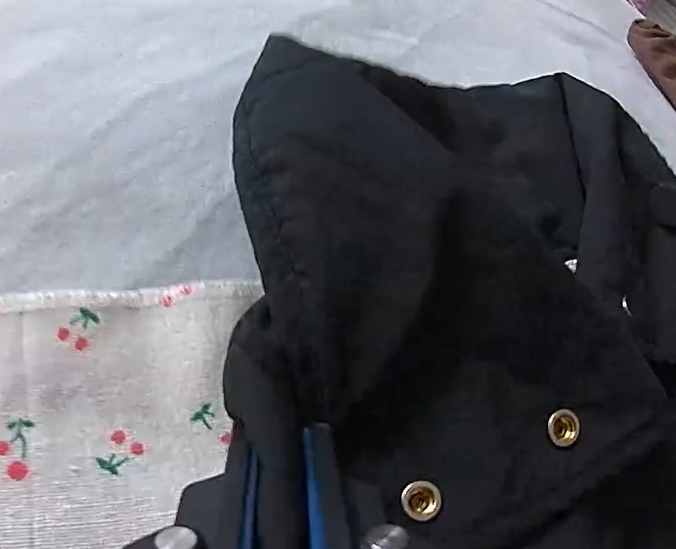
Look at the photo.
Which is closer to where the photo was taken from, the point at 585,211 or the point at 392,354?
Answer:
the point at 392,354
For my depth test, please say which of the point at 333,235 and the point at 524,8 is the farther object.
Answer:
the point at 524,8
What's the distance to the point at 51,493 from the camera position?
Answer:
approx. 10.8 centimetres
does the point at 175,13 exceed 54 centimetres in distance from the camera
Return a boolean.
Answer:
false
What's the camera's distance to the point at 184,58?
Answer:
approx. 21.2 centimetres
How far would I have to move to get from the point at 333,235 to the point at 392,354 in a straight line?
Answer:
approx. 3.4 centimetres
